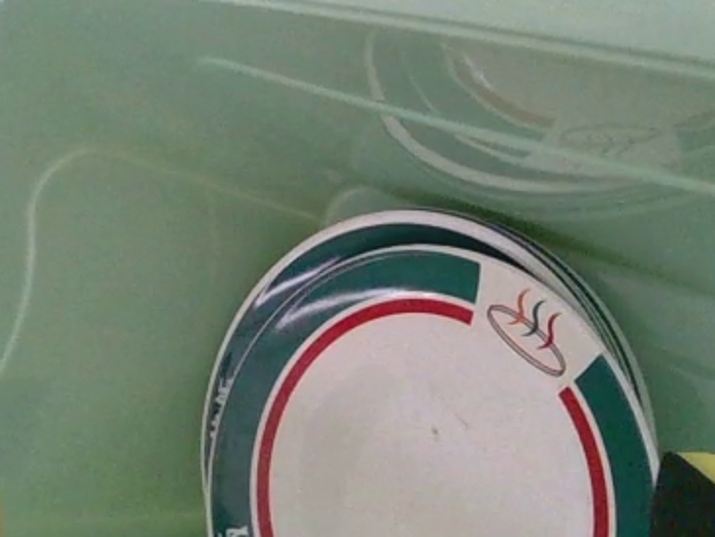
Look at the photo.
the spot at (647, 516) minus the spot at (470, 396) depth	-1.9 inches
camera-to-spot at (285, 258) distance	13.1 inches
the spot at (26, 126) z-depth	9.8 inches
